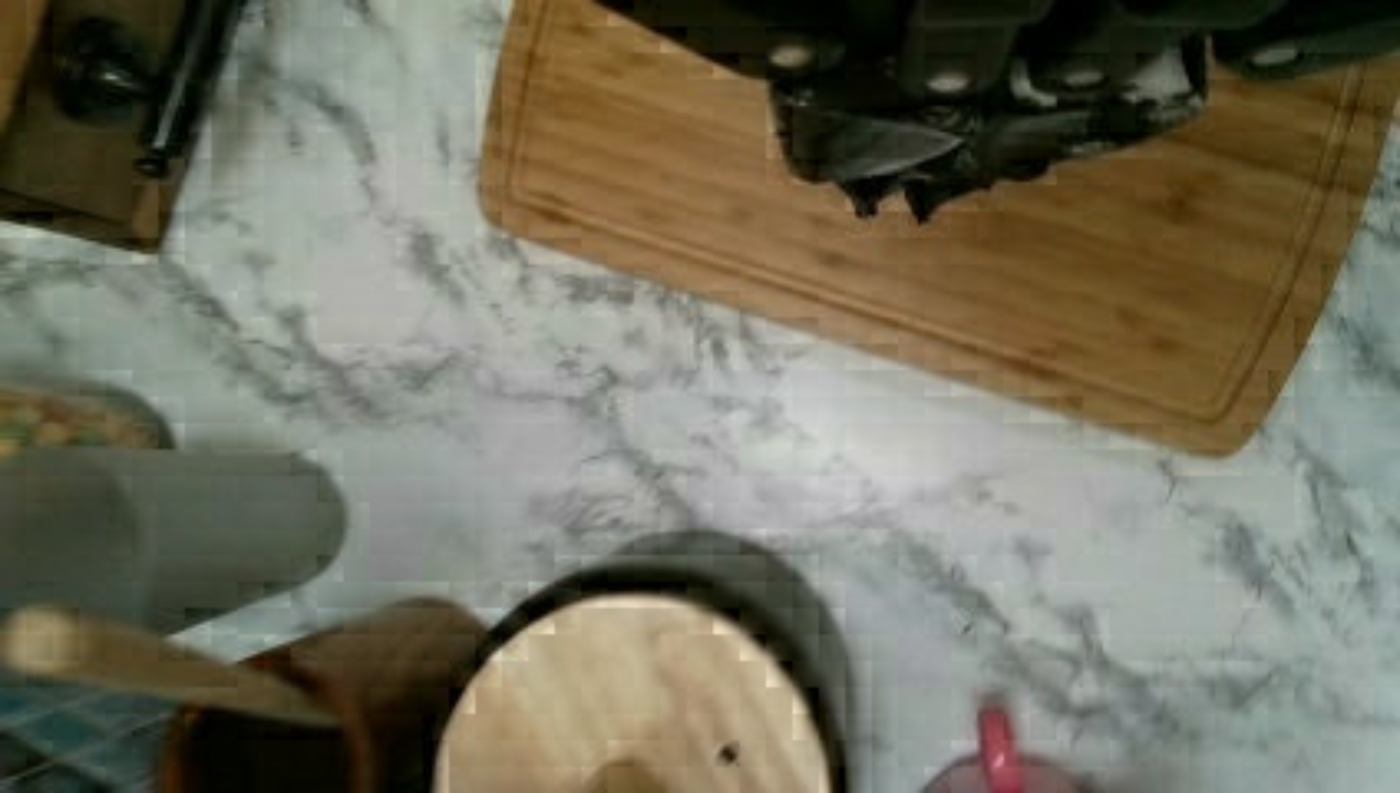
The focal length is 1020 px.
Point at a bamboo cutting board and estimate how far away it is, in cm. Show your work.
Location: (1104, 289)
Opposite edges: (484, 196), (1343, 259)
Span in the image = sqrt((1343 - 484)^2 + (259 - 196)^2) = 861 px
Physical span ≈ 41.4 cm
Distance from the camera = focal length * physical span / span in the image = 1020 * 41.4 / 861 = 49.0 cm
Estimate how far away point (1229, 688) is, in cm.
48.4
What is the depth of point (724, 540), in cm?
50.9
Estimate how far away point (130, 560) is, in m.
0.399
